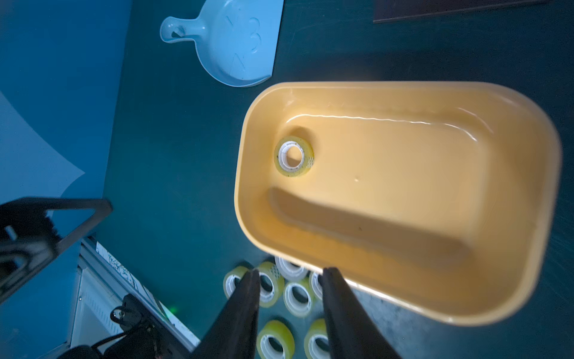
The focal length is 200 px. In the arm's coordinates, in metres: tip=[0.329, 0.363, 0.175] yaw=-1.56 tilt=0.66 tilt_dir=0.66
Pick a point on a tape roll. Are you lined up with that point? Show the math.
Tape roll: pixel (290, 142)
Spot straight below the gripper: (341, 227)
Offset right in the picture ≈ -0.054 m
Offset up in the picture ≈ 0.092 m
Picture right, in the arm's axes = (cos(yaw), sin(yaw)) = (cos(-1.56), sin(-1.56)) = (0.011, -1.000)
Picture up, in the arm's axes = (-sin(yaw), cos(yaw)) = (1.000, 0.011)
Move = offset right × picture right + offset up × picture up = -0.054 × (0.011, -1.000) + 0.092 × (1.000, 0.011) = (0.091, 0.055) m
Target = tip + move = (0.329, 0.363) + (0.091, 0.055) = (0.420, 0.418) m
Distance to move = √(0.091² + 0.055²) = 0.106 m
Lined up (within 0.02 m)? 0.106 ≥ 0.02, so no
